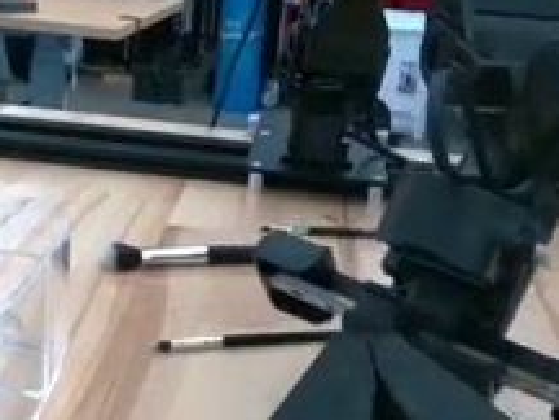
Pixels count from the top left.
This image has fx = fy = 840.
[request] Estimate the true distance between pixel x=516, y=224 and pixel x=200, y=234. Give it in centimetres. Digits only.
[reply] 33.0
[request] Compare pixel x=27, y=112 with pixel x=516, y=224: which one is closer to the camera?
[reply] pixel x=516, y=224
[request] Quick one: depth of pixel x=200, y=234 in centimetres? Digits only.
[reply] 64.0
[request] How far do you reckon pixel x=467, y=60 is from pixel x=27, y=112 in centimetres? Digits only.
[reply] 58.6
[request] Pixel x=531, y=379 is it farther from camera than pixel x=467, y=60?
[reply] No
